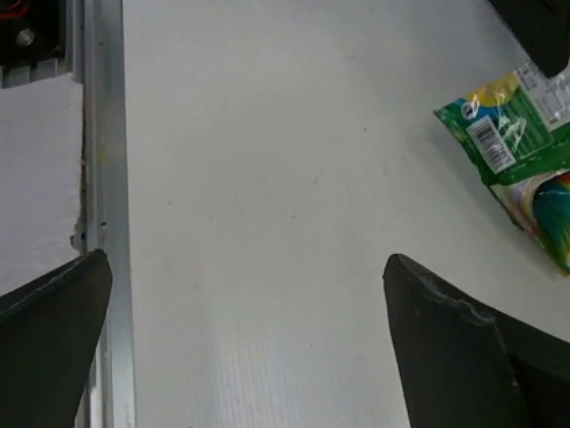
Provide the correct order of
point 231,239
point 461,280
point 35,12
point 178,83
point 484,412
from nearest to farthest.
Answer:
point 484,412 < point 461,280 < point 231,239 < point 178,83 < point 35,12

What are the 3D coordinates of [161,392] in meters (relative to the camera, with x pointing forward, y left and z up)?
(0.380, 0.089, -0.129)

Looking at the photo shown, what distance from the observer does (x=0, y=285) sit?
428mm

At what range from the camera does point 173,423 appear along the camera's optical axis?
37.2 centimetres

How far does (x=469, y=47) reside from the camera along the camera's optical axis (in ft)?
1.386

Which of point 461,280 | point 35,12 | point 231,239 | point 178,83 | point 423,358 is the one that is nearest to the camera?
point 423,358

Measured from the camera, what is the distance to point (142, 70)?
474 millimetres

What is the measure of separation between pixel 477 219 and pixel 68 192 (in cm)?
32.9

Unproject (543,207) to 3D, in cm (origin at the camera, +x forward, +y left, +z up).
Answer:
(33.8, -16.3, 0.4)

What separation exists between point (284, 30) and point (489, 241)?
24.5 centimetres

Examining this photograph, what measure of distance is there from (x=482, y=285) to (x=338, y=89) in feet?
0.617

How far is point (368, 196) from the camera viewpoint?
15.70 inches

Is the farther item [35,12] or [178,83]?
[35,12]

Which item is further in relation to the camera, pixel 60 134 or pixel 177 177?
pixel 60 134

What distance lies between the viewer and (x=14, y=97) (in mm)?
491

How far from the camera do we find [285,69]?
0.447 metres

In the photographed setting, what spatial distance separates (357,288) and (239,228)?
0.100 metres

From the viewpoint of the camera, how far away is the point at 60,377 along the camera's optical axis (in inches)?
4.40

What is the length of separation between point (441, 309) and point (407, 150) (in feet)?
1.035

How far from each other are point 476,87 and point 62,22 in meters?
0.388

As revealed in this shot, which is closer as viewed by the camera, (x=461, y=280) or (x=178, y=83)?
(x=461, y=280)

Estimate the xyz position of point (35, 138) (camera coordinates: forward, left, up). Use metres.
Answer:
(0.471, 0.226, 0.069)

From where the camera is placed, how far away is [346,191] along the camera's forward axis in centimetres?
40.3
